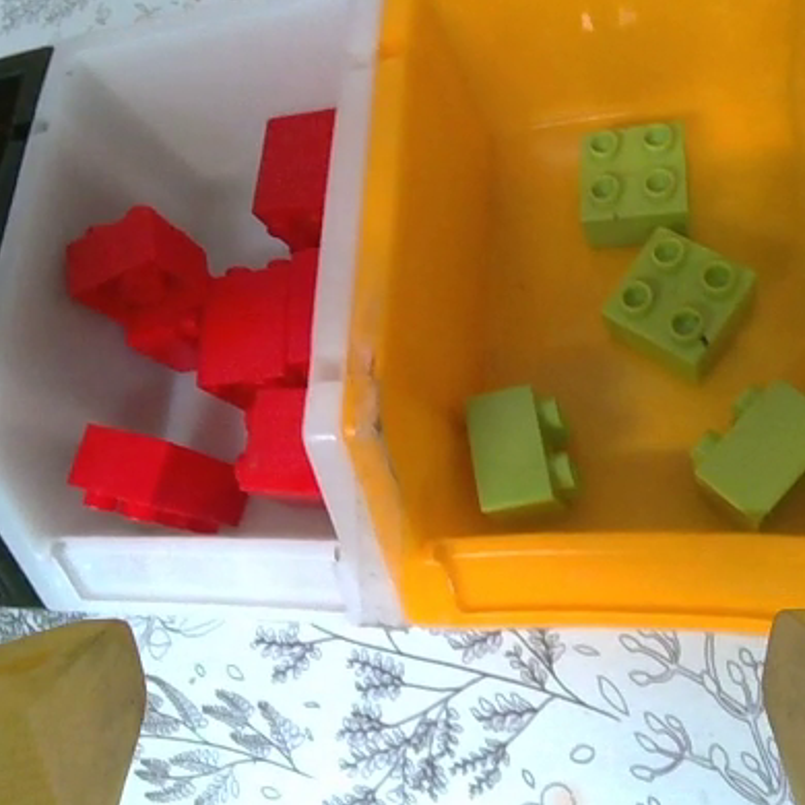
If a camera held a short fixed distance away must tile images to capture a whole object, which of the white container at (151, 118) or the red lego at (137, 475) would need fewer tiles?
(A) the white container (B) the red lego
B
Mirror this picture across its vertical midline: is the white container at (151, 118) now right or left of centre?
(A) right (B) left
A
